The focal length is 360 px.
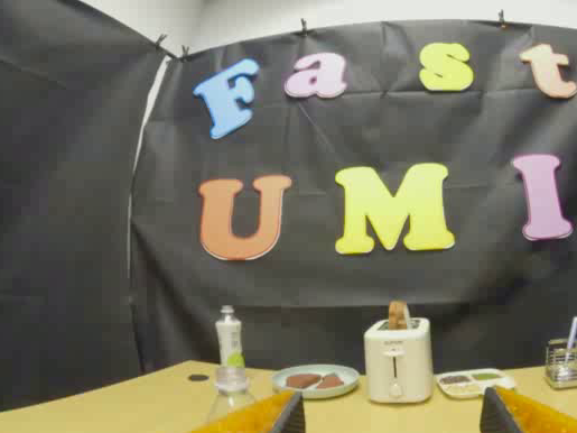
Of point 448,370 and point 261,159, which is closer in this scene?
point 448,370

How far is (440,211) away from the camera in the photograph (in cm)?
95.4

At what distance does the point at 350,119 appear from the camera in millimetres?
1118

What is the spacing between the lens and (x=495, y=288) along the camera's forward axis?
2.736ft

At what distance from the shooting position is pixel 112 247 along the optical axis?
42.78 inches

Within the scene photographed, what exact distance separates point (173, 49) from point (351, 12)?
0.845 meters

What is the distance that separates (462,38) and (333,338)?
49.04 inches

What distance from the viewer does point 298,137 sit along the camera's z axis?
1.167 m

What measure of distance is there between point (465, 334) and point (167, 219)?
1.009 meters

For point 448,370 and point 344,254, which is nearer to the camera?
point 448,370

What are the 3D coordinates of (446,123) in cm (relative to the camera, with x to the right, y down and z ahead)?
(46.2, -33.7, 99.8)

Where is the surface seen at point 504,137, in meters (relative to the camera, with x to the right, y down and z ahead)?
(0.628, -0.294, 0.924)

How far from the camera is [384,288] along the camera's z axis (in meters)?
0.943

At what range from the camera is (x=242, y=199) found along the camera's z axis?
116.8 cm

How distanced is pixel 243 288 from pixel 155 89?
992 millimetres

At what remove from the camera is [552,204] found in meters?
0.829

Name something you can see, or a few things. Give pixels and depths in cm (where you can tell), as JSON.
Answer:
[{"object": "small tray", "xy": [473, 383], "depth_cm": 56.8}, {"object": "wire holder", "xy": [565, 362]}, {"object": "white toaster", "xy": [398, 359], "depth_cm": 57.8}, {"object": "white-and-green bottle", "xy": [229, 337], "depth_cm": 78.0}]
